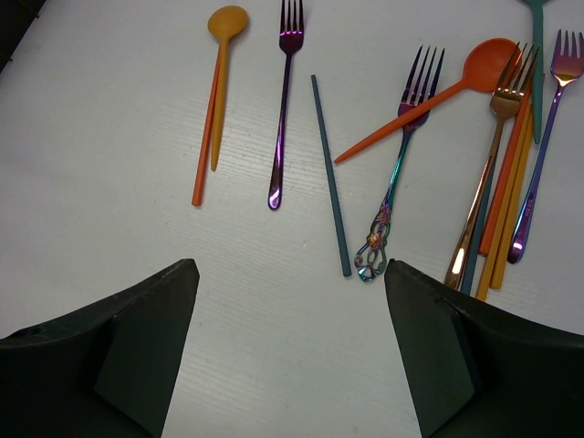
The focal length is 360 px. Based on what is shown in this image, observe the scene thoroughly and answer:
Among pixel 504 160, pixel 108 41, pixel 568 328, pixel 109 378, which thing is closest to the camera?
pixel 109 378

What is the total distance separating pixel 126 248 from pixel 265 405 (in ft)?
0.604

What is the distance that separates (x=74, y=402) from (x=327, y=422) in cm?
25.0

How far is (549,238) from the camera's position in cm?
27.4

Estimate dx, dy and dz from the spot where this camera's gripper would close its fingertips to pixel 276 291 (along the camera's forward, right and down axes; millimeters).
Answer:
(151, -11, 41)

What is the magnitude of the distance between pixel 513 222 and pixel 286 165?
188 millimetres

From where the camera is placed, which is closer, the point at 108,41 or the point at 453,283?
the point at 453,283

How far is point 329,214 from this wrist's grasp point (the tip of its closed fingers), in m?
0.162

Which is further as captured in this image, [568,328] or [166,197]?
[166,197]

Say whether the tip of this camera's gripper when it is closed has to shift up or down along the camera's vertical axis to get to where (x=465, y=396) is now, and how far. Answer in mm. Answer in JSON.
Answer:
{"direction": "down", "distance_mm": 19}

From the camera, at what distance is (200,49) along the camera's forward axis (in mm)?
361

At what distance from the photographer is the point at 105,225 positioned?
1.111 ft

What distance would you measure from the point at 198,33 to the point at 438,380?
0.381 m

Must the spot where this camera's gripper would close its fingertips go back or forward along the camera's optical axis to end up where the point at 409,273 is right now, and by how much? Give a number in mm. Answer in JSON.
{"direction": "back", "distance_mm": 28}

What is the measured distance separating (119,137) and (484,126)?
1.109ft

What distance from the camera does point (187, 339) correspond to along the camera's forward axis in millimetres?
304

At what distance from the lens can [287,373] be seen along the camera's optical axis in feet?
0.937

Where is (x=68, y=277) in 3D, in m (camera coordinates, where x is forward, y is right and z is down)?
(0.334, -0.206, 0.057)

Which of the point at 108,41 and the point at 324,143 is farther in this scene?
the point at 108,41

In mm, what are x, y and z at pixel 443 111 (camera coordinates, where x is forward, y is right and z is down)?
(308, 134, -91)

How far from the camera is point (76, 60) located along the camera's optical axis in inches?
15.12

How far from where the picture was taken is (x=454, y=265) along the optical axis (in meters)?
0.280

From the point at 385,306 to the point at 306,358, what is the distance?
0.075m

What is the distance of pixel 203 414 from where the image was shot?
290 mm

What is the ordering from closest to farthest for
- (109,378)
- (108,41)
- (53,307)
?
1. (109,378)
2. (53,307)
3. (108,41)

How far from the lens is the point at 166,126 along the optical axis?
349 millimetres

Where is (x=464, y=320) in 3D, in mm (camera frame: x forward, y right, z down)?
(82, 40, 24)
